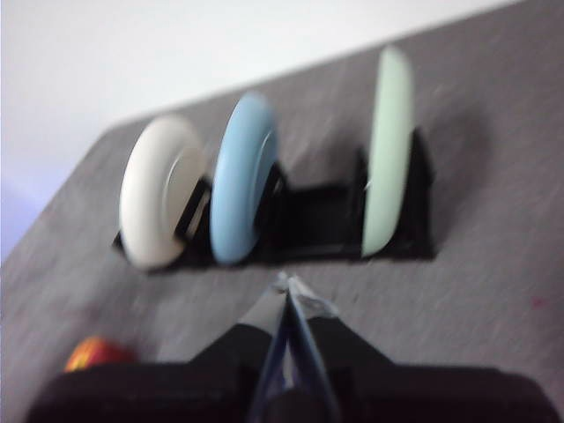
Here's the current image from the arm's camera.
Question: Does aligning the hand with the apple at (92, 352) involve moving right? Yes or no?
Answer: No.

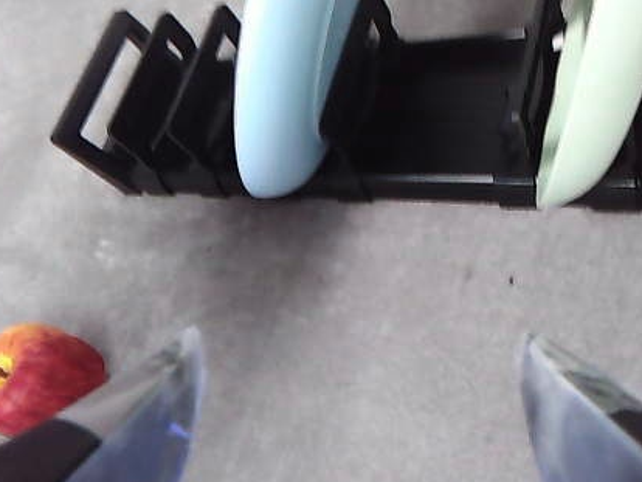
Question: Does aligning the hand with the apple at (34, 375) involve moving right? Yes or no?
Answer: No.

